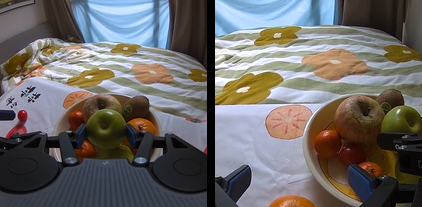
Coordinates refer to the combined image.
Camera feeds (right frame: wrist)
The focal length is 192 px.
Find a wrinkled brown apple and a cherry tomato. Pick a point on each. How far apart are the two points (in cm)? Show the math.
Wrinkled brown apple: pixel (358, 119), depth: about 22.5 cm
Cherry tomato: pixel (352, 156), depth: about 23.2 cm
Gap in the image plane: about 4.5 cm
Depth gap = 23.2 - 22.5 = 0.7 cm
Total distance = sqrt(gap in the image plane^2 + depth gap^2) = sqrt(4.5^2 + 0.7^2) = 4.6 cm
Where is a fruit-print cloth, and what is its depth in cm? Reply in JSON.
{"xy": [225, 152], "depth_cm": 28.3}
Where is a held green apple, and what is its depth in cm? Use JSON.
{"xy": [403, 119], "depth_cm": 17.4}
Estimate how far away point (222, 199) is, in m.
0.077
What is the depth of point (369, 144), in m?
0.234
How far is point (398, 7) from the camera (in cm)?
104.3
